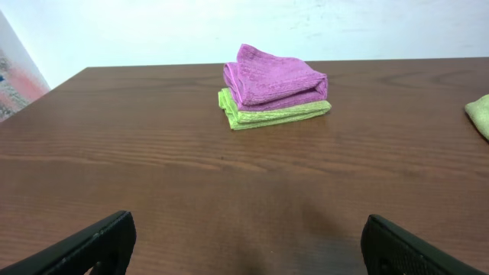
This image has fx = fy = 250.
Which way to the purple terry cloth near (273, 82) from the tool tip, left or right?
Right

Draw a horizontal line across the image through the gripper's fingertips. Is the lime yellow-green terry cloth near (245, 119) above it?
Yes

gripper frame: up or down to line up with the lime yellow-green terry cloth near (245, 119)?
Down

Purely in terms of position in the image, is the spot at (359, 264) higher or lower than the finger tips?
Lower

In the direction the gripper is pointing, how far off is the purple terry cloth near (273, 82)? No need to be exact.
30 centimeters

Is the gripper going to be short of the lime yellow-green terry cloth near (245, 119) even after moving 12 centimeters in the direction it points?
Yes

